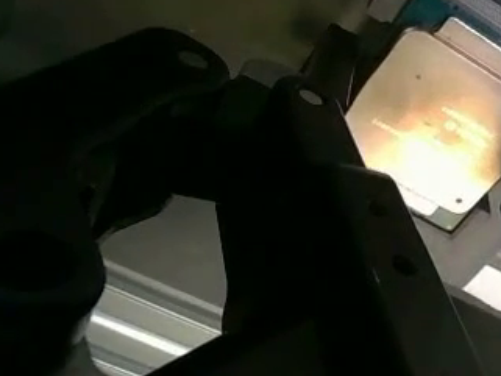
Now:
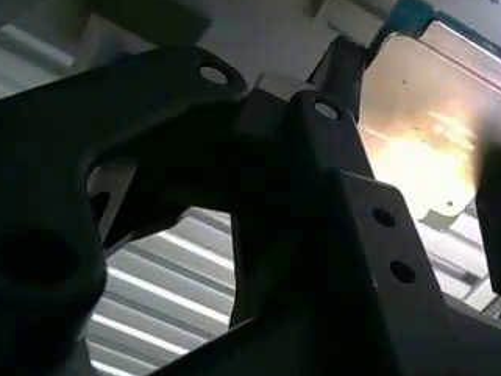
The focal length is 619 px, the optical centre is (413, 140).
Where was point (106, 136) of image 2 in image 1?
on the gripper
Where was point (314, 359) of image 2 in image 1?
on the gripper
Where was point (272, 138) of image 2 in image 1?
on the gripper
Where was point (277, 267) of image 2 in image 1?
on the gripper
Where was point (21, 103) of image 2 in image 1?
on the gripper
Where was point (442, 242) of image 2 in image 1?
out of view
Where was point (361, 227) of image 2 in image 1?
on the gripper
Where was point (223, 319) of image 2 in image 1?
out of view
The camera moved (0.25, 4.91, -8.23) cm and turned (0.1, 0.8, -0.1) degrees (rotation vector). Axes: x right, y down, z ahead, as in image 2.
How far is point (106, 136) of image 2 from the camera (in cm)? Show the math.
Same point in image 1: it moves with the camera, so can't triangulate
Depth ~ 8.1 cm
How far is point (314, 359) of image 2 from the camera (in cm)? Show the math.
Same point in image 1: it moves with the camera, so can't triangulate
Depth ~ 7.2 cm
